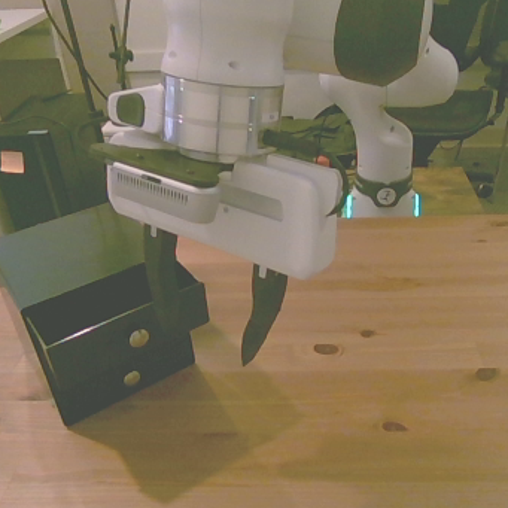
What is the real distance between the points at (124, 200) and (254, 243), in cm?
12.8
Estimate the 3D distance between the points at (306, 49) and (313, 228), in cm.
14.4
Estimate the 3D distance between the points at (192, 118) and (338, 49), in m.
0.125
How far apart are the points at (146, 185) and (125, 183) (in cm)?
2.3
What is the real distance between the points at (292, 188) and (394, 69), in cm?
12.9
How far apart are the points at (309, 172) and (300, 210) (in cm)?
2.7
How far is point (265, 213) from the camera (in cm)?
40.6
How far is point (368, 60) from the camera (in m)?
0.421
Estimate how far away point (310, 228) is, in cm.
39.1
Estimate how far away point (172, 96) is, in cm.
38.4
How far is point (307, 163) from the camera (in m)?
0.394
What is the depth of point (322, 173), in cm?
39.0
